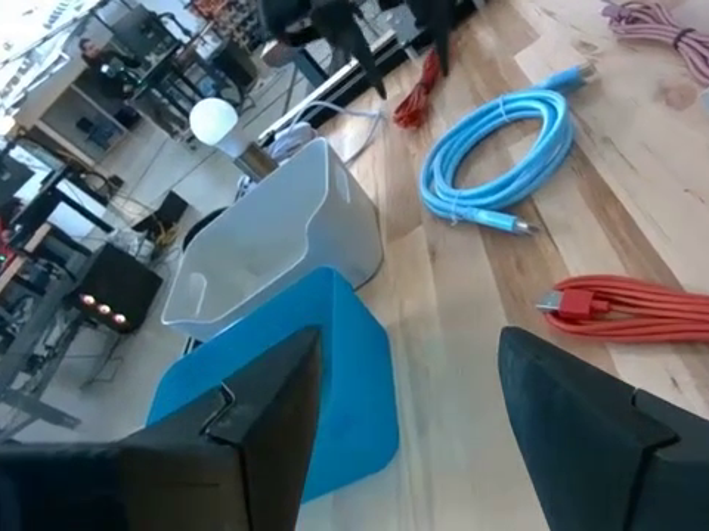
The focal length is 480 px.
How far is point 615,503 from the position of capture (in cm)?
6.4

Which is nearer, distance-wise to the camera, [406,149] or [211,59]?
[406,149]

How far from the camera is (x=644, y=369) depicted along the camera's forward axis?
0.216 metres

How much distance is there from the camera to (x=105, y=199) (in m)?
4.636

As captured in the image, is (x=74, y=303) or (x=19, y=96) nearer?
(x=74, y=303)

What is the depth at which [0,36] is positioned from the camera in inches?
175.94

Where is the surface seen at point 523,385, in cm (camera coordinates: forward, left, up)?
(9.2, -3.3, -2.4)

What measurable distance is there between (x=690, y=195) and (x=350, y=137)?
0.447 meters

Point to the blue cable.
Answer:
(502, 148)

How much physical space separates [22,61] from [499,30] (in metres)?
5.397

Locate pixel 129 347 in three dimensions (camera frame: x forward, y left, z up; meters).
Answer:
(3.398, 1.566, -0.573)

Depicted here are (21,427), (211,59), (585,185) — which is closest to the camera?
(585,185)

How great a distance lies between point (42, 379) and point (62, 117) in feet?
9.228

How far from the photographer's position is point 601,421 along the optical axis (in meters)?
0.066

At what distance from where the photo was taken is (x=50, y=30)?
462.6 cm

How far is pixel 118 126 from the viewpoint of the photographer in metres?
5.077

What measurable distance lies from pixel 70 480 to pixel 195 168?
18.286 ft

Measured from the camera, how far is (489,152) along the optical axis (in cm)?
40.8
